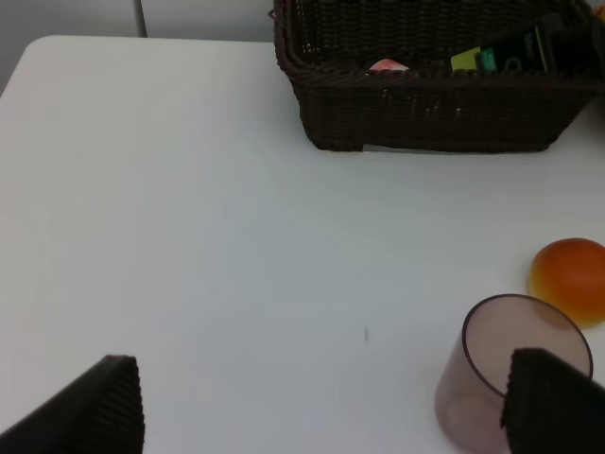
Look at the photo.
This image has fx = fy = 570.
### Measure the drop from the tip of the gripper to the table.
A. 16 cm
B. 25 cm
B. 25 cm

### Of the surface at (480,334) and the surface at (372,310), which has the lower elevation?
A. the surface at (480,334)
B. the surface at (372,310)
B. the surface at (372,310)

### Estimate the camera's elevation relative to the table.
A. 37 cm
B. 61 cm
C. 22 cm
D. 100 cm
A. 37 cm

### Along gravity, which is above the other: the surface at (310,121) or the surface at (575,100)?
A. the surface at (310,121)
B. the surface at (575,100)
B. the surface at (575,100)

